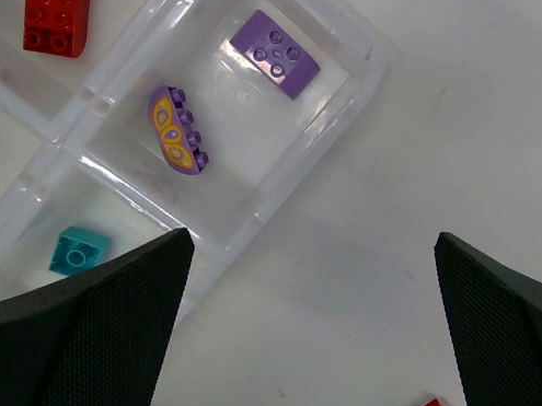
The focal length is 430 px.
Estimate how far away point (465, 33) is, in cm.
33.3
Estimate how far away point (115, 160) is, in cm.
25.6
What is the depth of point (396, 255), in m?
0.370
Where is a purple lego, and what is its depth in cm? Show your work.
Location: (266, 45)
Opposite edges: (243, 25), (309, 83)
Size in the image = √((309 - 243)² + (83 - 25)²) = 88 px
True size ≈ 6.1 cm
Depth = focal length · true size / size in the image = 430 · 6.1 / 88 = 29.8 cm
